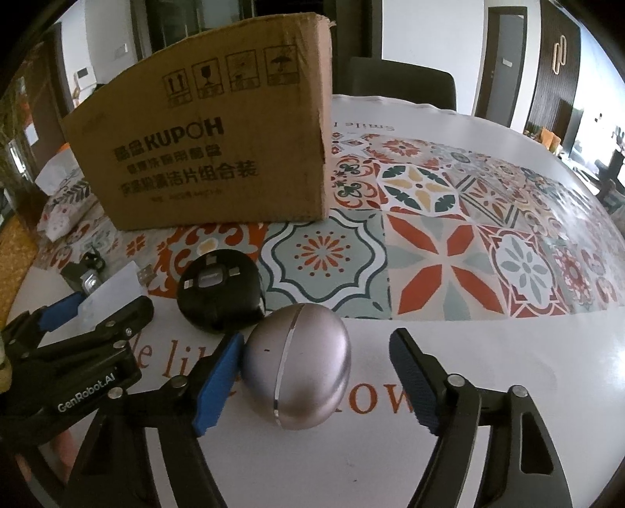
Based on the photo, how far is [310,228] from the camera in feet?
0.611

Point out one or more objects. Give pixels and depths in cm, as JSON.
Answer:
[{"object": "dark chair", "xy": [402, 84], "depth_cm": 56.3}, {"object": "round table", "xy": [488, 371], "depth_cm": 11.0}]

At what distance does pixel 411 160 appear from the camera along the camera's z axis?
0.257m

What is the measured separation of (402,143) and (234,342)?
321 millimetres

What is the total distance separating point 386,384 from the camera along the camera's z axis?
0.114m

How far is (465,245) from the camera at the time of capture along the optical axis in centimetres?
17.1

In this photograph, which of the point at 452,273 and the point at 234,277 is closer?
the point at 234,277

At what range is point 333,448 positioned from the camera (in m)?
0.095

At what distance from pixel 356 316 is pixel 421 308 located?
0.043m

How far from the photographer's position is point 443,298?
143mm

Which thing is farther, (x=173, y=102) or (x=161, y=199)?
(x=161, y=199)

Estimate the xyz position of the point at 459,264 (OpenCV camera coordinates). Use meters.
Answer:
(0.109, -0.004, 0.160)

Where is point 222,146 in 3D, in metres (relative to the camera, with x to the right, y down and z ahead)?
(-0.060, -0.079, 0.132)

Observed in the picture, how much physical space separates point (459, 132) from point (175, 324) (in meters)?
0.523

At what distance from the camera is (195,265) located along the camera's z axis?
0.451 feet

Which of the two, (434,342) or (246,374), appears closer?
(246,374)

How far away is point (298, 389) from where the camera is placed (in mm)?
90

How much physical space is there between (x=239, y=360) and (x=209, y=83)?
15.1cm
